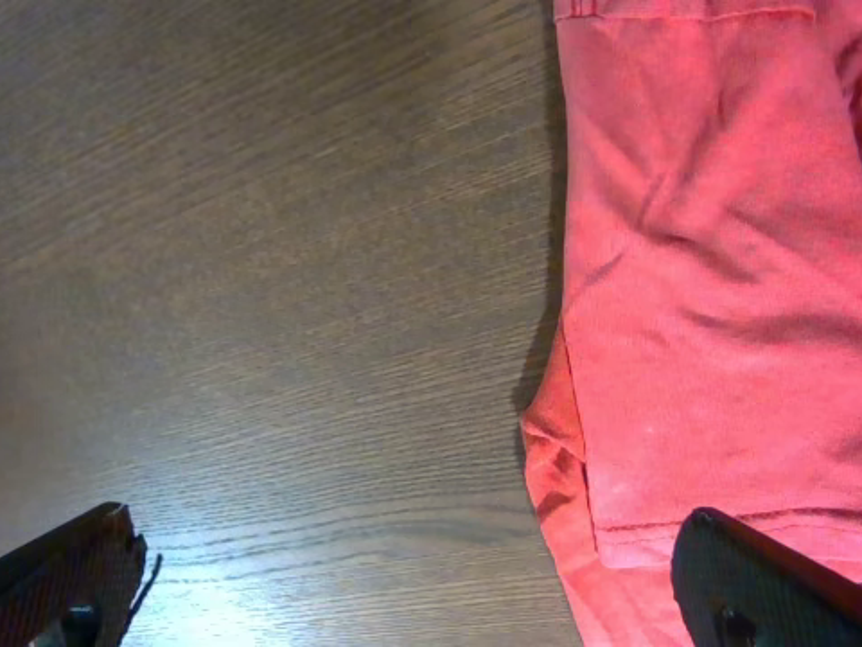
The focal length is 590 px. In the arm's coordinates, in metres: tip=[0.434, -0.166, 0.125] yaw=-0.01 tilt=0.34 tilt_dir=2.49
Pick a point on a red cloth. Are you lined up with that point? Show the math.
Red cloth: at (764, 383)
Spot straight below the gripper: (503, 337)
Offset right in the image ≈ 0.087 m
Offset up in the image ≈ -0.007 m
Image right, in the arm's axes = (cos(yaw), sin(yaw)) = (cos(-0.01), sin(-0.01)) = (1.000, -0.010)
Image up, in the arm's axes = (-sin(yaw), cos(yaw)) = (0.010, 1.000)
Move = offset right × image right + offset up × image up = 0.087 × (1.000, -0.010) + (-0.007) × (0.010, 1.000) = (0.087, -0.008) m
New position = tip + move = (0.434, -0.166) + (0.087, -0.008) = (0.521, -0.174) m
Distance to move = √(0.087² + (-0.008)²) = 0.087 m
Lined up (within 0.02 m)? 0.087 ≥ 0.02, so no
